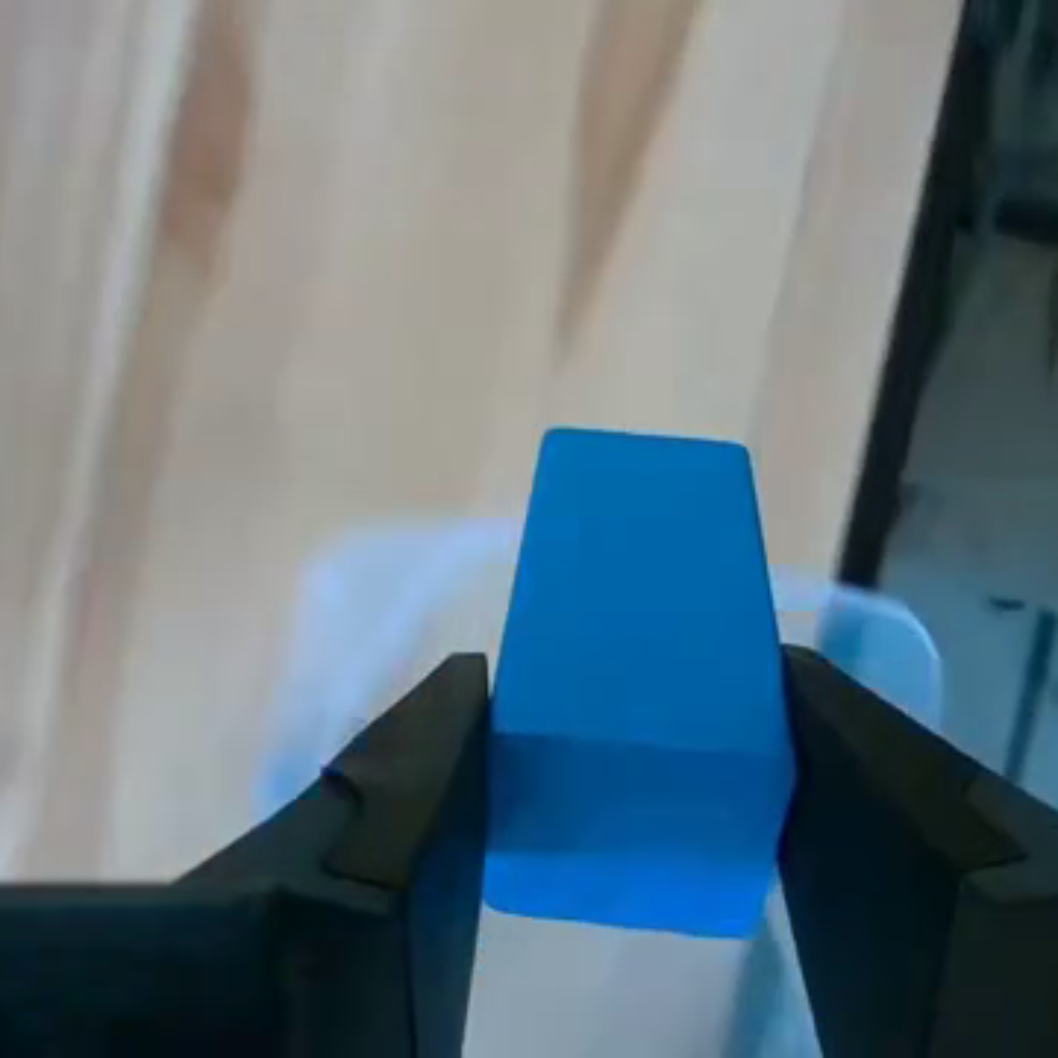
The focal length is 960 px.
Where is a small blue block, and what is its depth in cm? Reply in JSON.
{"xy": [639, 792], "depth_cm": 9.1}
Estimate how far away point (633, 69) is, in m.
0.266
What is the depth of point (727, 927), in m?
0.098
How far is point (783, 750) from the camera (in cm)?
8.9
